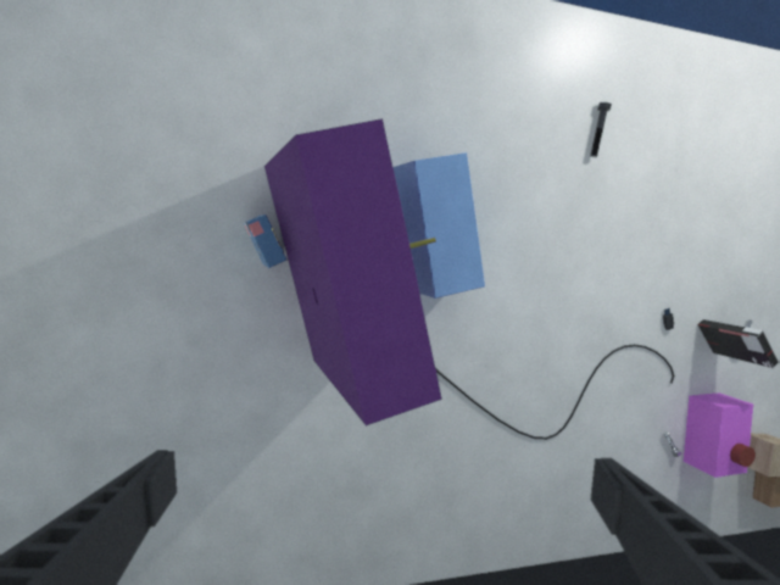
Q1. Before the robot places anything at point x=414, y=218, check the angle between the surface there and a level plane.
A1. 90°.

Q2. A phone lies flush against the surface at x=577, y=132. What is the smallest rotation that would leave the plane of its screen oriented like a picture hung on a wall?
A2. 90°.

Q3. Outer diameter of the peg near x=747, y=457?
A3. 24 mm.

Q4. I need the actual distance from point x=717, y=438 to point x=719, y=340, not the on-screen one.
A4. 110 mm.

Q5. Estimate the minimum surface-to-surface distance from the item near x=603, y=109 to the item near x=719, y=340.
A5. 242 mm.

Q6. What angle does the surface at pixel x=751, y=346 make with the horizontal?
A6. 90°.

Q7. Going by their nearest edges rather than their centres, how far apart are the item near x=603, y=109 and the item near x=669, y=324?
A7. 194 mm.

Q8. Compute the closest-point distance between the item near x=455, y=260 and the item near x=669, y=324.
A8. 259 mm.

